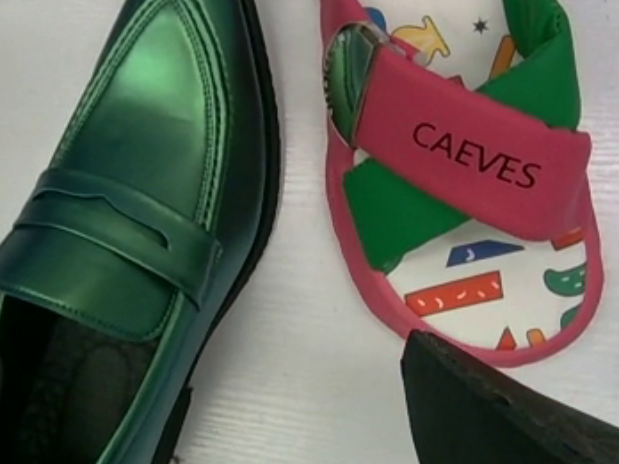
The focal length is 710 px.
I need the approach-axis distance from the fingertips to the glossy dark green loafer at (139,239). Measure in centimeters. Answer in a sentence. It's 11.8 cm.
I need to know whether the flip-flop at (459,196) is less than 8 cm from the hand's fingertips. (Y/N) N
Could you work out how far sideways the hand must move to line up with the glossy dark green loafer at (139,239)? Measure in centimeters. Reply in plain English. Roughly 3.0 cm to the left for the glossy dark green loafer at (139,239).
